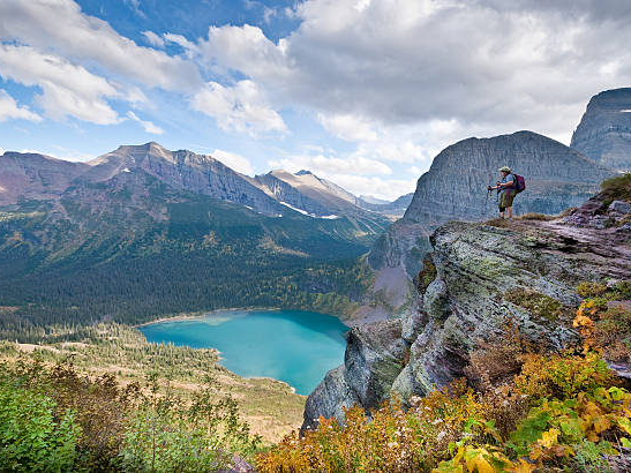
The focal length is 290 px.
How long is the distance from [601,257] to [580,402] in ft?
30.4

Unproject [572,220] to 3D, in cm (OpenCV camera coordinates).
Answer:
(1341, -80, 1565)

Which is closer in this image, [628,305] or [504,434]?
[504,434]

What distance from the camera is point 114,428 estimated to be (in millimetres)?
9574

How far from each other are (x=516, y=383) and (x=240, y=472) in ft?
30.9

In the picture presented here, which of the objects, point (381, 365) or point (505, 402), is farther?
point (381, 365)

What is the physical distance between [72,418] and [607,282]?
1765cm

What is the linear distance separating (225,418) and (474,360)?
11886 mm

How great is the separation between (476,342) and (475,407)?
8445 millimetres

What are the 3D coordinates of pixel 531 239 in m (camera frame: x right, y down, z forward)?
(10.29, 0.15, 14.25)

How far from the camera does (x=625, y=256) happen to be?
11671 millimetres

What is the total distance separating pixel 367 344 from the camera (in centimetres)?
2702

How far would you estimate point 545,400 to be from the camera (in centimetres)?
531

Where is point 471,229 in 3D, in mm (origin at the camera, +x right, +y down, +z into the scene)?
(9172, -426, 17456)

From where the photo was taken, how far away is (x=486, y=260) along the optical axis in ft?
50.0

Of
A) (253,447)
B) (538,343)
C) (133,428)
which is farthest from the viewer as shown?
(253,447)

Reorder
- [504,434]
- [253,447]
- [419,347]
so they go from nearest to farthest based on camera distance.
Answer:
[504,434], [253,447], [419,347]

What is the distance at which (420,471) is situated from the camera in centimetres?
561

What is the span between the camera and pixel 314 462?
304 inches

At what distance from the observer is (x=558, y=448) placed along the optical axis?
4242mm

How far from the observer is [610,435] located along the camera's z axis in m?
4.87

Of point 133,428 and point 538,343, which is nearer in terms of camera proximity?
point 133,428

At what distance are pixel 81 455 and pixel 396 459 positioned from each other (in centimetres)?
963
